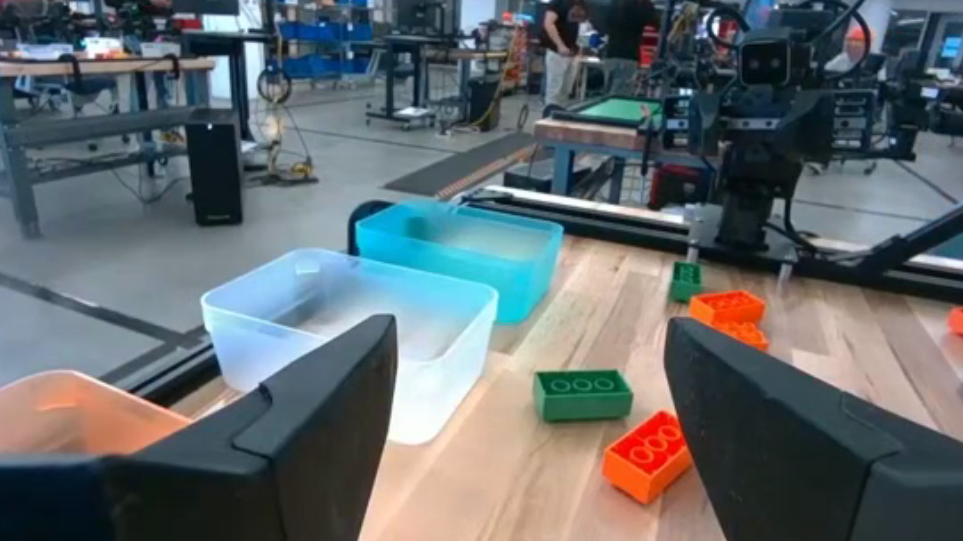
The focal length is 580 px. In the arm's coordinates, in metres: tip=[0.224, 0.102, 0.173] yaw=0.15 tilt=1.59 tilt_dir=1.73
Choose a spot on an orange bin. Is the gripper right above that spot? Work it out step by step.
Orange bin: pixel (56, 411)
Where the gripper would land: below the image
Error right in the image ≈ -0.237 m
Error up in the image ≈ 0.162 m
Image right, in the arm's axes = (cos(yaw), sin(yaw)) = (cos(0.15), sin(0.15)) = (0.989, 0.149)
Image up, in the arm's axes = (-sin(yaw), cos(yaw)) = (-0.149, 0.989)
Move = error right × image right + error up × image up = -0.237 × (0.989, 0.149) + 0.162 × (-0.149, 0.989) = (-0.259, 0.125) m
Target = tip + move = (0.224, 0.102) + (-0.259, 0.125) = (-0.035, 0.227) m
Length of the move = √((-0.259)² + 0.125²) = 0.288 m
Lined up (within 0.02 m)? 0.288 ≥ 0.02, so no
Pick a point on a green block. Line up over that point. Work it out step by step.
Green block: pixel (575, 394)
Where the gripper would land: below the image
Error right in the image ≈ 0.055 m
Error up in the image ≈ 0.244 m
Image right, in the arm's axes = (cos(yaw), sin(yaw)) = (cos(0.15), sin(0.15)) = (0.989, 0.149)
Image up, in the arm's axes = (-sin(yaw), cos(yaw)) = (-0.149, 0.989)
Move = error right × image right + error up × image up = 0.055 × (0.989, 0.149) + 0.244 × (-0.149, 0.989) = (0.018, 0.250) m
Target = tip + move = (0.224, 0.102) + (0.018, 0.250) = (0.242, 0.352) m
Length of the move = √(0.018² + 0.250²) = 0.251 m
Lined up before the move (within 0.02 m)? 0.251 ≥ 0.02, so no
